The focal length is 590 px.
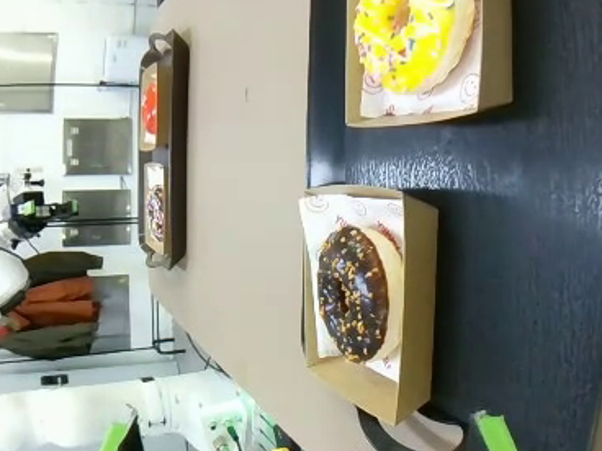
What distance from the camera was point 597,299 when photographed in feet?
0.833

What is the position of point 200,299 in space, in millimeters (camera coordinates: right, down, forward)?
(-147, 108, 857)

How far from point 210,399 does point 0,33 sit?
12.511ft

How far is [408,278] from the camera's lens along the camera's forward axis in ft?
1.131

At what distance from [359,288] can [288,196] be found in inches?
8.13

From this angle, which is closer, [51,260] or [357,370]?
[357,370]

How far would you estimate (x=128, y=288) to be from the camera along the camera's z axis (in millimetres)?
4317

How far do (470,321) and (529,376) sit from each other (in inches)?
2.10

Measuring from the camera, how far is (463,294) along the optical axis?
341 millimetres

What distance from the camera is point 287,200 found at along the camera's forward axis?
578 mm

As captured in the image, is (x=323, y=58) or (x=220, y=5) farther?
(x=220, y=5)

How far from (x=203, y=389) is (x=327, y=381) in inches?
27.96

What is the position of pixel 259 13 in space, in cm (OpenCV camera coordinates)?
(-4.6, -23.6, 63.4)

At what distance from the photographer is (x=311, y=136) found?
46.8cm

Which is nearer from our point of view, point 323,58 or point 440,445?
point 440,445

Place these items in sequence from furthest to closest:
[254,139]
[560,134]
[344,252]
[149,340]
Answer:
[149,340] → [254,139] → [344,252] → [560,134]

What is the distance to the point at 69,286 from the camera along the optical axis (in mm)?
3988

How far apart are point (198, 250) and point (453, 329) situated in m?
0.568

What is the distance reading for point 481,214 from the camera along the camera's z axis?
326 mm

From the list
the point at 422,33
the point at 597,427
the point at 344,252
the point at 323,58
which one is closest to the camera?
the point at 597,427

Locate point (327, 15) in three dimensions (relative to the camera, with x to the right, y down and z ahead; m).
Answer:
(0.022, -0.167, 0.454)

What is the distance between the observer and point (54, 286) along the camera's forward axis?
393.1 centimetres

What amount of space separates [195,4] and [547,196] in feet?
2.390
